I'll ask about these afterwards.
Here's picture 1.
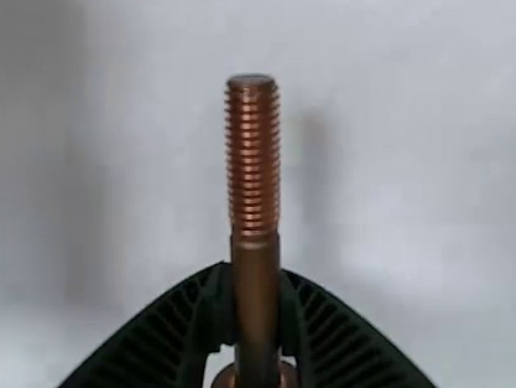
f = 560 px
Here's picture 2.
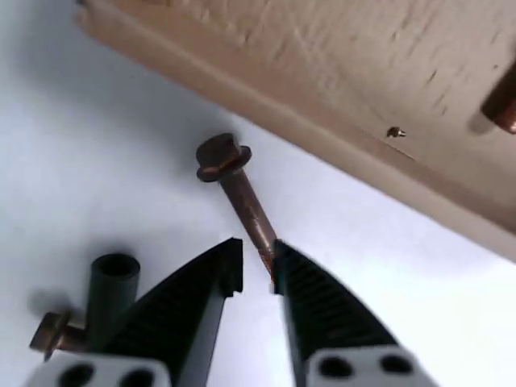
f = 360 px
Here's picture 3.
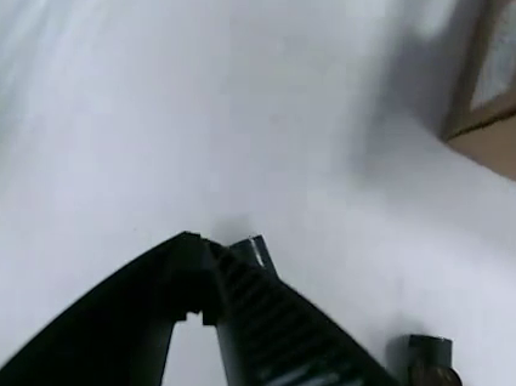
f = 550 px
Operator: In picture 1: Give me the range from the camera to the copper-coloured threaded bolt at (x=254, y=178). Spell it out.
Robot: eleven centimetres
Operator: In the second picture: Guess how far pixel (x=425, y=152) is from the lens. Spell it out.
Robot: fifteen centimetres
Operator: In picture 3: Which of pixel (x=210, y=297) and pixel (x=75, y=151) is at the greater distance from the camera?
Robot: pixel (x=75, y=151)
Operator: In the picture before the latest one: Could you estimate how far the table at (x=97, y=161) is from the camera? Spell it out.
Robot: fourteen centimetres
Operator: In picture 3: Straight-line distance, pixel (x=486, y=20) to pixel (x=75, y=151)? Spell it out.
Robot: twenty-one centimetres
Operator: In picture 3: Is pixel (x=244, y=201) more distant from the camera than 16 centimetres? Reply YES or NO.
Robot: YES
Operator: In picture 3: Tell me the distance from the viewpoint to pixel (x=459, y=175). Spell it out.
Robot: twenty-seven centimetres
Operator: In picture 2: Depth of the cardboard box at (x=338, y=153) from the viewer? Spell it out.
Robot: eight centimetres
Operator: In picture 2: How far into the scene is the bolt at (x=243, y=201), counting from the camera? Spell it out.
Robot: fourteen centimetres
